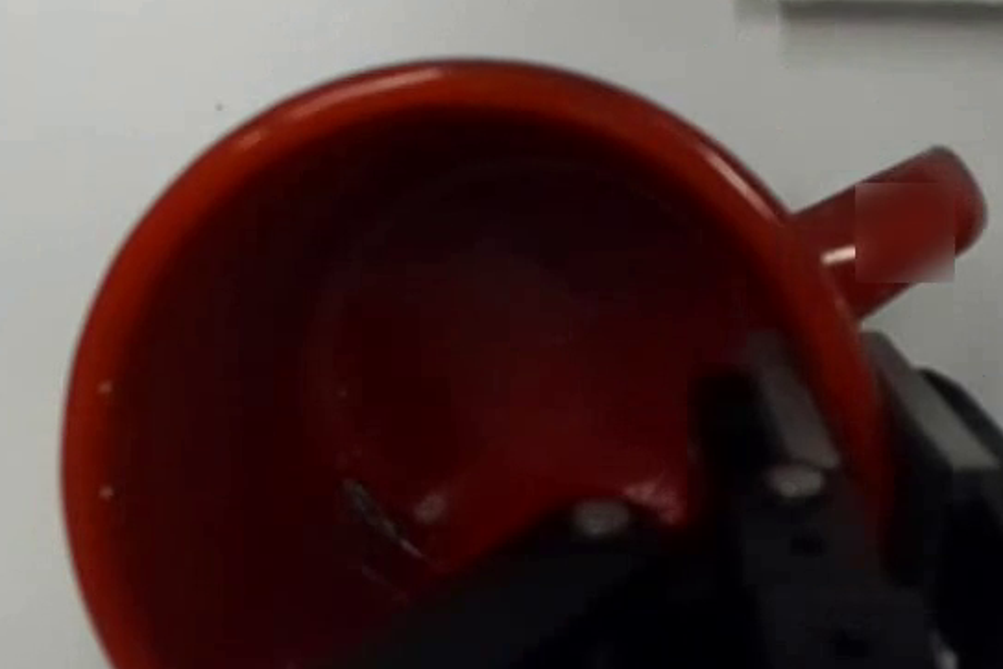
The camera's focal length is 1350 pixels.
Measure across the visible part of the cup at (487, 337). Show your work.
Real size ≈ 12.6 cm
Endpoints: (63, 487), (964, 170)
Size in pixels = √((964 - 63)² + (487 - 170)²) = 955 px
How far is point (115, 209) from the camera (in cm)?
24.6
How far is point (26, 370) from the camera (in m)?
0.249
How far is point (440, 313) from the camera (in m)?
0.210
